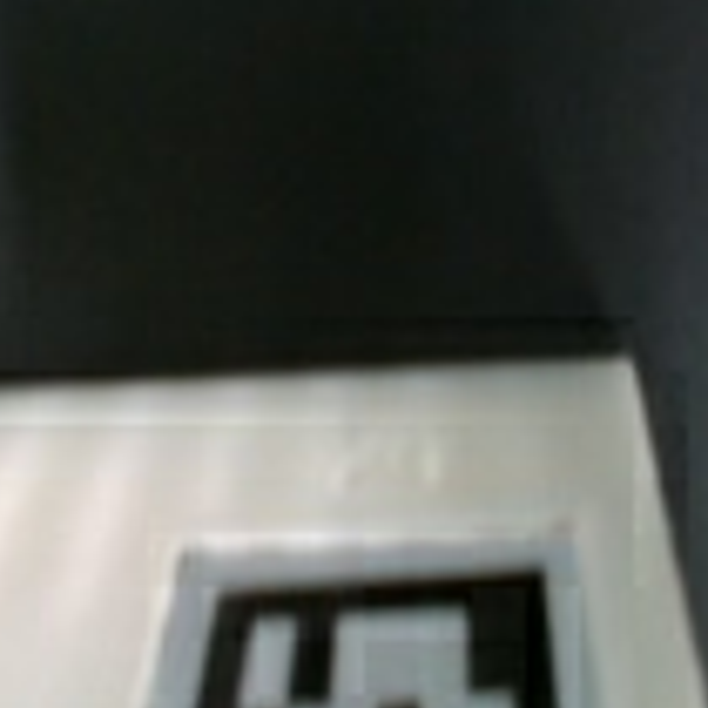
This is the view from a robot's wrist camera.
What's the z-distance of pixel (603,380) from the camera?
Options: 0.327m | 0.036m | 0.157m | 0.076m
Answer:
0.076m
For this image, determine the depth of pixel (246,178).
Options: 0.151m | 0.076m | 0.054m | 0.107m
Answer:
0.076m
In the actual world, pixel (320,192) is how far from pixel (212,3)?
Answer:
0.010m
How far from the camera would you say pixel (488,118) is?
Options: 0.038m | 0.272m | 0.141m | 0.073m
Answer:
0.073m
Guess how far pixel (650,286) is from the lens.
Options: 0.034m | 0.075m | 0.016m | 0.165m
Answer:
0.075m
